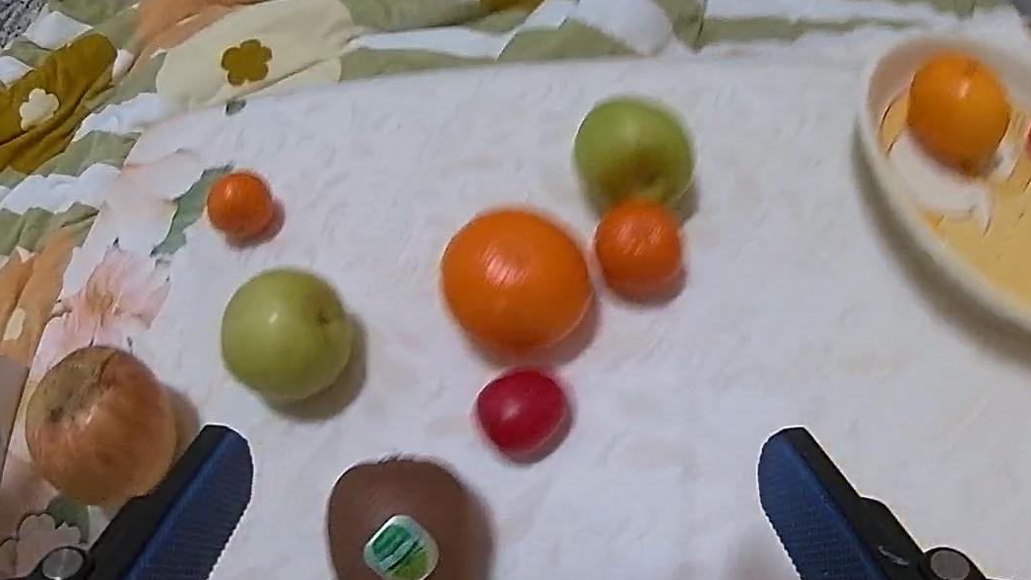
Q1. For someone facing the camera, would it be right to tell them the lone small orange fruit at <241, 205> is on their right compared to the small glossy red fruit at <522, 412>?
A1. Yes.

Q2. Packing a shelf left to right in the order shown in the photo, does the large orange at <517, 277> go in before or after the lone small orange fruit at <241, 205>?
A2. After.

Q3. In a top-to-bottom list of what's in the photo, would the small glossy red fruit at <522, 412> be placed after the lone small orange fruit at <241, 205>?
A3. Yes.

